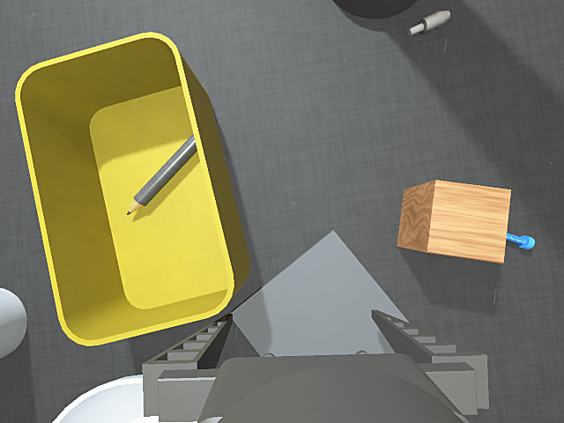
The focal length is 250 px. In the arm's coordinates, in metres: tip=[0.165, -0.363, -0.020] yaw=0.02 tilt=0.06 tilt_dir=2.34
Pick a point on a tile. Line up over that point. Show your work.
Tile: at (317, 307)
Going straight down, the gripper lands at: (300, 304)
Gap right in the picture ≈ 0.012 m
Gap up in the picture ≈ -0.002 m
Picture right, in the arm's axes = (cos(yaw), sin(yaw)) = (cos(0.02), sin(0.02)) = (1.000, 0.020)
Picture up, in the arm's axes = (-sin(yaw), cos(yaw)) = (-0.020, 1.000)
Move = gap right × picture right + gap up × picture up = 0.012 × (1.000, 0.020) + (-0.002) × (-0.020, 1.000) = (0.012, -0.002) m
New position = tip + move = (0.165, -0.363) + (0.012, -0.002) = (0.177, -0.365) m
Distance to move = √(0.012² + (-0.002)²) = 0.012 m
Already lined up (within 0.02 m)? 0.012 < 0.02, so yes
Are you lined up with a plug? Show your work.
Plug: at (430, 23)
Going straight down, the gripper lands at: (300, 304)
Gap right in the picture ≈ 0.104 m
Gap up in the picture ≈ 0.210 m
Picture right, in the arm's axes = (cos(yaw), sin(yaw)) = (cos(0.02), sin(0.02)) = (1.000, 0.020)
Picture up, in the arm's axes = (-sin(yaw), cos(yaw)) = (-0.020, 1.000)
Move = gap right × picture right + gap up × picture up = 0.104 × (1.000, 0.020) + 0.210 × (-0.020, 1.000) = (0.100, 0.212) m
New position = tip + move = (0.165, -0.363) + (0.100, 0.212) = (0.265, -0.151) m
Distance to move = √(0.100² + 0.212²) = 0.234 m
Lined up (within 0.02 m)? 0.234 ≥ 0.02, so no
